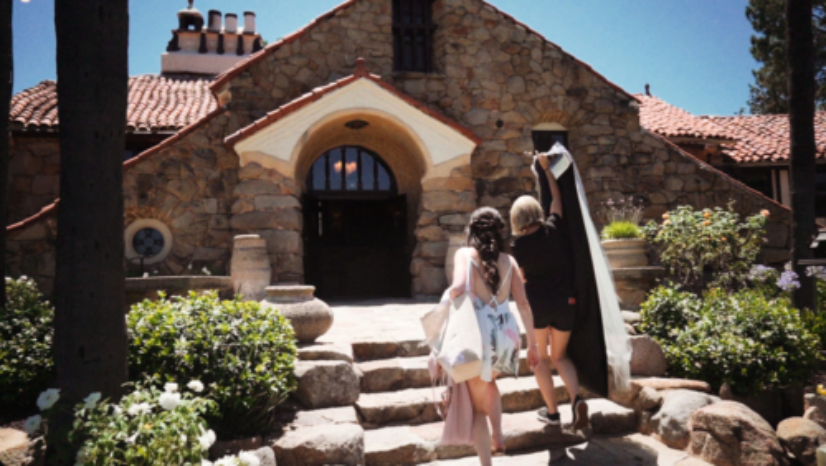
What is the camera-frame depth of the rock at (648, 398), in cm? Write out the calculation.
Edges: (635, 399), (661, 399)
Physical size parallel to the image plane ~ 23.7 cm
Size in the image = 661 - 635 = 26 px
Focal length ~ 480 px
Depth = focal length * physical size / size in the image = 480 * 23.7 / 26 = 437.5 cm
